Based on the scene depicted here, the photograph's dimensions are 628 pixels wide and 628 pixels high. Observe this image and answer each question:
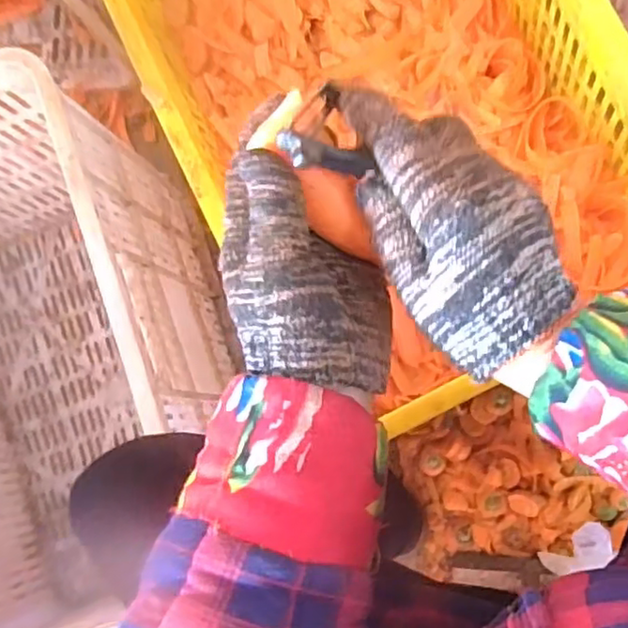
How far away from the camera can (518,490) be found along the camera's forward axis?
72.1 centimetres

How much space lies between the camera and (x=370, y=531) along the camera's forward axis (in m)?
0.29

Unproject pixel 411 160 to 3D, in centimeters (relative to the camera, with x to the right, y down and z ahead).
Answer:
(4.3, -6.1, 27.2)

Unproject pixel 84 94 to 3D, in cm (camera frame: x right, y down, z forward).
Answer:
(-28.7, -27.9, 94.6)

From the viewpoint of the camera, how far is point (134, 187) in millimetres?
754

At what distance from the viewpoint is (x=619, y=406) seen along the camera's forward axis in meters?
0.24

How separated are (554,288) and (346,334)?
3.70 inches

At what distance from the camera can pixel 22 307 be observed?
0.94m

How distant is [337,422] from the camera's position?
0.28 m

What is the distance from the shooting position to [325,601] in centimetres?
27.0

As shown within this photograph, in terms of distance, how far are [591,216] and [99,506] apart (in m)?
0.49

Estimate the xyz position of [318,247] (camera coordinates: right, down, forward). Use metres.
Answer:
(0.006, -0.030, 0.326)

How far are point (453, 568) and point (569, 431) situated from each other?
0.55 meters

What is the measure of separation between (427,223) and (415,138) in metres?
0.04

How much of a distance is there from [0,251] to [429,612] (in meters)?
0.81

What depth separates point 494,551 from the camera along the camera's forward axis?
735 millimetres

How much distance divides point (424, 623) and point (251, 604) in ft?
0.41

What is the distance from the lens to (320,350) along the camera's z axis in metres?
0.29
